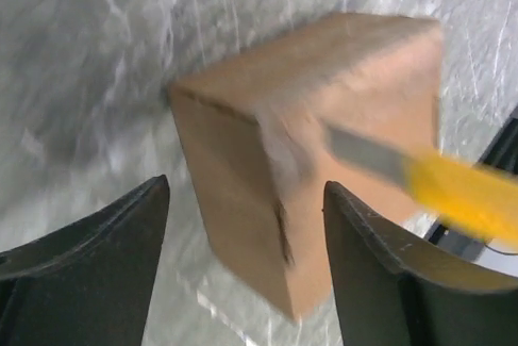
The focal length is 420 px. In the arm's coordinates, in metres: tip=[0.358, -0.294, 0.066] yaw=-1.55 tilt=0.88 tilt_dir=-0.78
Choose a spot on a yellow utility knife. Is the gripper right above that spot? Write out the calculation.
Yellow utility knife: at (486, 202)
Going straight down, the gripper lands at: (197, 163)
Gap right in the picture ≈ 0.024 m
Gap up in the picture ≈ 0.014 m (as if seen from straight overhead; perspective puts the point's pixel below the landing spot)
Picture right, in the arm's axes = (cos(yaw), sin(yaw)) = (cos(-1.55), sin(-1.55)) = (0.021, -1.000)
Picture up, in the arm's axes = (-sin(yaw), cos(yaw)) = (1.000, 0.021)
Move = gap right × picture right + gap up × picture up = 0.024 × (0.021, -1.000) + 0.014 × (1.000, 0.021) = (0.015, -0.024) m
New position = tip + move = (0.358, -0.294) + (0.015, -0.024) = (0.373, -0.318) m
Length of the move = √(0.015² + (-0.024)²) = 0.028 m
Lined up (within 0.02 m)? 0.028 ≥ 0.02, so no
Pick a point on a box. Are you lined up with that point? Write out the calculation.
Box: at (358, 71)
Going straight down, the gripper lands at: (197, 163)
Gap right in the picture ≈ 0.047 m
Gap up in the picture ≈ 0.039 m
Picture right, in the arm's axes = (cos(yaw), sin(yaw)) = (cos(-1.55), sin(-1.55)) = (0.021, -1.000)
Picture up, in the arm's axes = (-sin(yaw), cos(yaw)) = (1.000, 0.021)
Move = gap right × picture right + gap up × picture up = 0.047 × (0.021, -1.000) + 0.039 × (1.000, 0.021) = (0.040, -0.046) m
New position = tip + move = (0.358, -0.294) + (0.040, -0.046) = (0.398, -0.340) m
Length of the move = √(0.040² + (-0.046)²) = 0.061 m
Lined up (within 0.02 m)? 0.061 ≥ 0.02, so no
